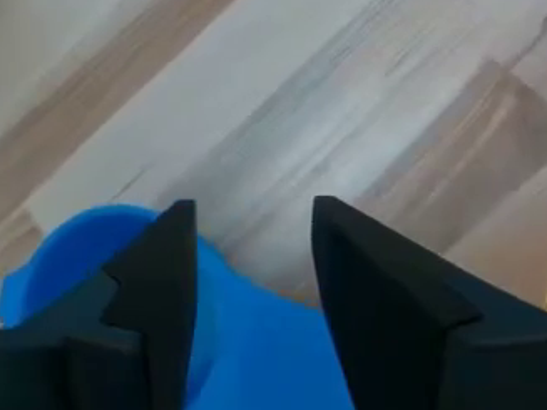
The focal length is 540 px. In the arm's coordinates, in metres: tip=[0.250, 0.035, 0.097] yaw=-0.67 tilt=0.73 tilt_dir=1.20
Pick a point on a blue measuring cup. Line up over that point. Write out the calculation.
Blue measuring cup: pixel (72, 255)
Going straight down, the gripper lands at: (301, 266)
Error right in the image ≈ -0.076 m
Error up in the image ≈ 0.002 m
Image right, in the arm's axes = (cos(yaw), sin(yaw)) = (cos(-0.67), sin(-0.67)) = (0.784, -0.621)
Image up, in the arm's axes = (-sin(yaw), cos(yaw)) = (0.621, 0.784)
Move = error right * image right + error up * image up = -0.076 * (0.784, -0.621) + 0.002 * (0.621, 0.784) = (-0.058, 0.049) m
Target = tip + move = (0.250, 0.035) + (-0.058, 0.049) = (0.192, 0.084) m
Distance to move = sqrt((-0.058)^2 + 0.049^2) = 0.076 m
Lined up already (within 0.02 m)? 0.076 >= 0.02, so no
